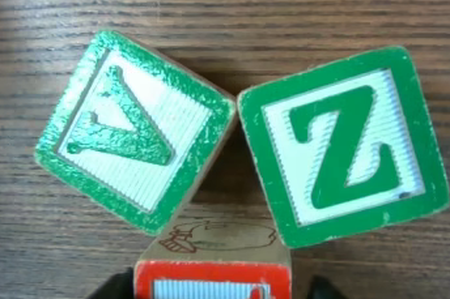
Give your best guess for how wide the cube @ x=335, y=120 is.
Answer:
About 31 millimeters.
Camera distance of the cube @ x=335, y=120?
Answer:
Depth: 74 millimeters.
